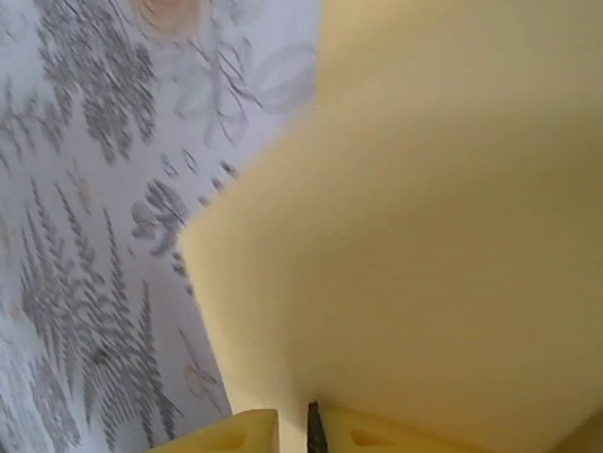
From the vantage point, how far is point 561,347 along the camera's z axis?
0.244 feet

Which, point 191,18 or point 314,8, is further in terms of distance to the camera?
point 191,18

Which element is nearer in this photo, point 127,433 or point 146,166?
point 146,166

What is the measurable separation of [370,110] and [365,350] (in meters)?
0.04

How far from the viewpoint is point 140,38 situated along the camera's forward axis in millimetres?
138

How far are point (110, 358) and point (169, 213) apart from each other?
82mm

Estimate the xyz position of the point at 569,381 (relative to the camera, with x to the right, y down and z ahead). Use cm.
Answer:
(3.2, 1.9, 7.5)

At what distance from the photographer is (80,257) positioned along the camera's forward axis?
206mm

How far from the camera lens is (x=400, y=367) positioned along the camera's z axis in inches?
3.59

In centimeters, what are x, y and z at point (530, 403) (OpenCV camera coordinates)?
(2.9, 2.3, 7.9)

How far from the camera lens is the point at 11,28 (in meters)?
0.21

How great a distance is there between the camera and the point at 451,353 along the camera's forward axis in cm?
8.5

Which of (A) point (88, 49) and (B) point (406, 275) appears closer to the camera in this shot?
(B) point (406, 275)

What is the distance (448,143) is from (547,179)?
13mm

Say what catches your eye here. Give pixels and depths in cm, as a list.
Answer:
- paper [538, 140]: 7.0 cm

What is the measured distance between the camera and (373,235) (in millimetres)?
89

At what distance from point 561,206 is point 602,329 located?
15mm

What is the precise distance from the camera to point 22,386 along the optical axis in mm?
337
